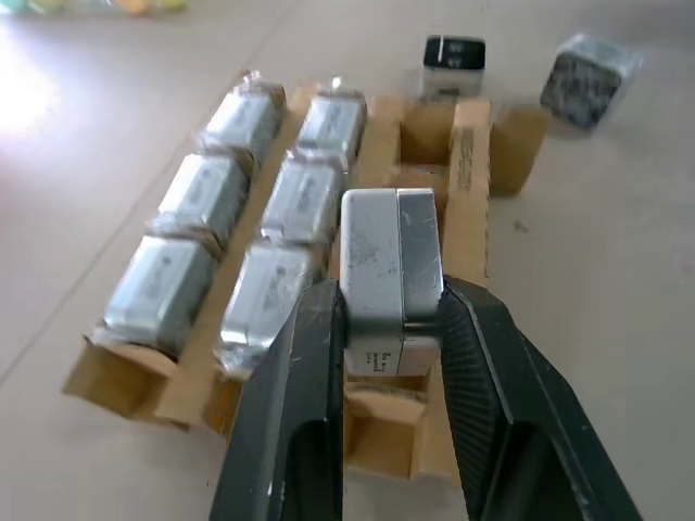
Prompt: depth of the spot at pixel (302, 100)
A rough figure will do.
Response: 0.23 meters.

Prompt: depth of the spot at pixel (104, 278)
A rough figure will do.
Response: 0.19 meters.

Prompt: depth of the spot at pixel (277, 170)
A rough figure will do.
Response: 0.20 meters.

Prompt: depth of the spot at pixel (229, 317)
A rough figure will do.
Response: 0.14 meters.

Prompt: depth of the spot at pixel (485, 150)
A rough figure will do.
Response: 0.19 meters.

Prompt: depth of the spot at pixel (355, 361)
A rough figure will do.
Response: 0.10 meters.

